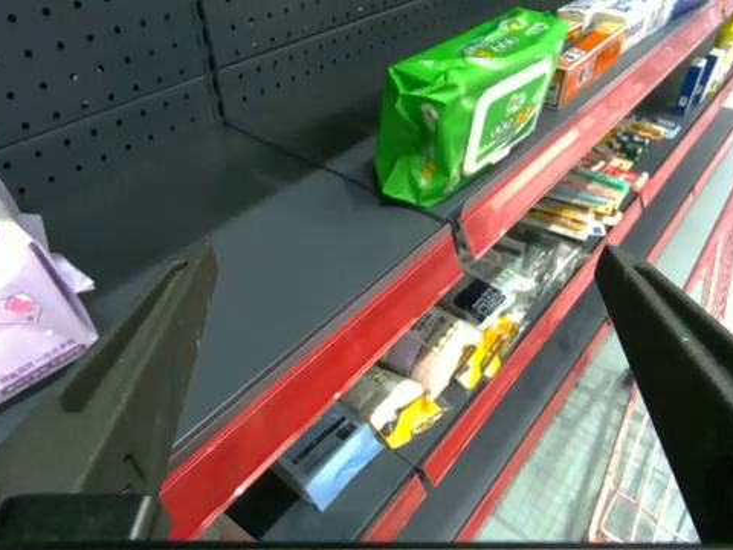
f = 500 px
From where the camera stands, is the surface at (87, 66) or the grey shelf board seen at (280, 262) closer?
the grey shelf board seen at (280, 262)

